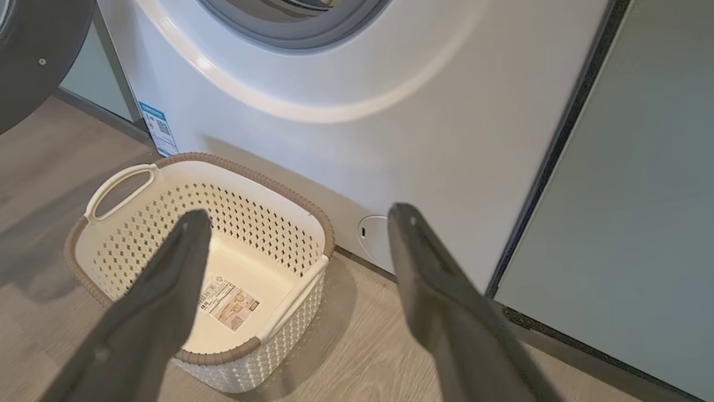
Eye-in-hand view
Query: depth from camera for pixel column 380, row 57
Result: 402 mm
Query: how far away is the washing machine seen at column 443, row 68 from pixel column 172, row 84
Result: 412 mm
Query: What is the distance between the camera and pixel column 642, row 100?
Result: 303 mm
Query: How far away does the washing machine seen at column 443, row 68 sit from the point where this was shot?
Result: 358 mm
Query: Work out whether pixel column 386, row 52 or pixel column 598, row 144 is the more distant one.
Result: pixel column 386, row 52
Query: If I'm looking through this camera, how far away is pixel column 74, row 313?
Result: 577 mm
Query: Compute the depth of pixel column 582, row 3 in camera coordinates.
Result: 279 mm
